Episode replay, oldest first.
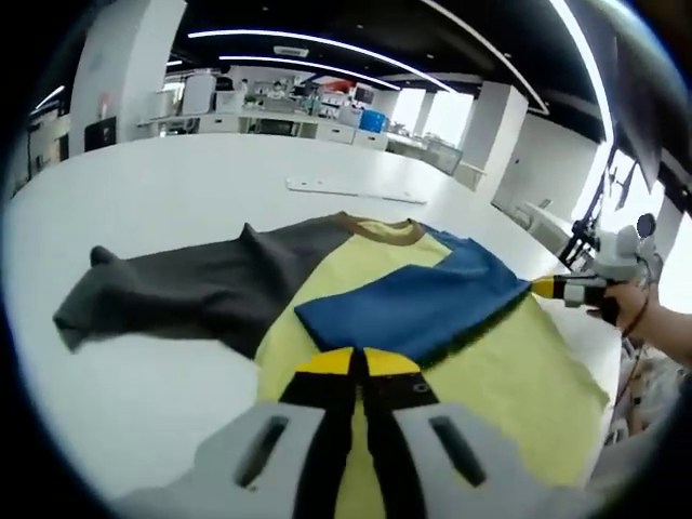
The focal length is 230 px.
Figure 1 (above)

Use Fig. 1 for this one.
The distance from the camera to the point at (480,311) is 0.21 m.
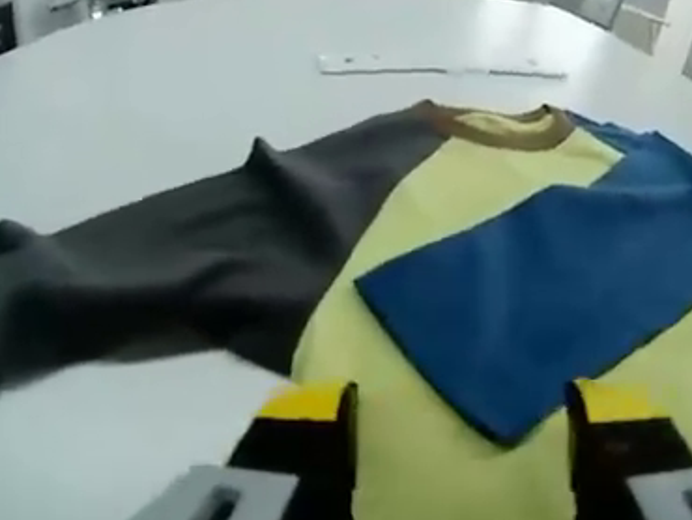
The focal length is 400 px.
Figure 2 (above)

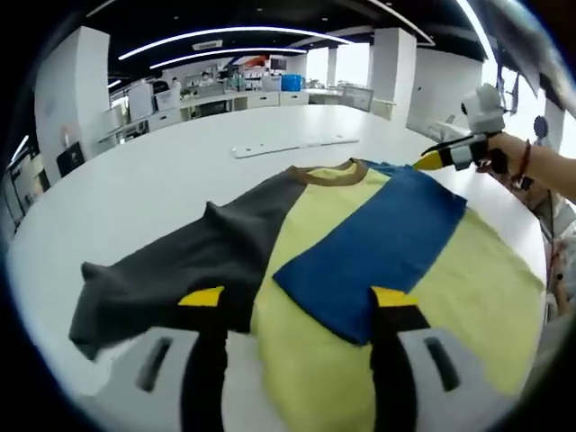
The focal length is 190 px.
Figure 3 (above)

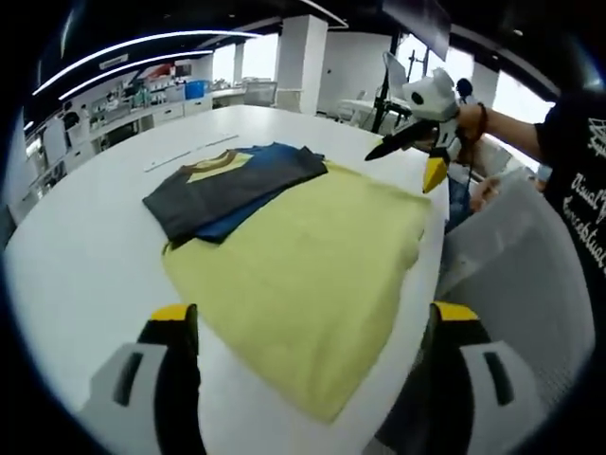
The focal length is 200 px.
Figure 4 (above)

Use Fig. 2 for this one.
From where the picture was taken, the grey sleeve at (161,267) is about 0.16 m away.
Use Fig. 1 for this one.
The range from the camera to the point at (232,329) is 0.13 m.
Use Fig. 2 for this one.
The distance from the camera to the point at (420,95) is 0.32 m.
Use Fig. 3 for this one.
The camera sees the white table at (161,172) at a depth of 0.30 m.
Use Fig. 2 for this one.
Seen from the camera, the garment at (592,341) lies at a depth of 0.14 m.
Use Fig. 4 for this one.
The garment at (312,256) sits 0.22 m from the camera.
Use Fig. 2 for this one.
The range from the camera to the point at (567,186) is 0.20 m.
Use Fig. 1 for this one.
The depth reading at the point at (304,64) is 4.70 m.
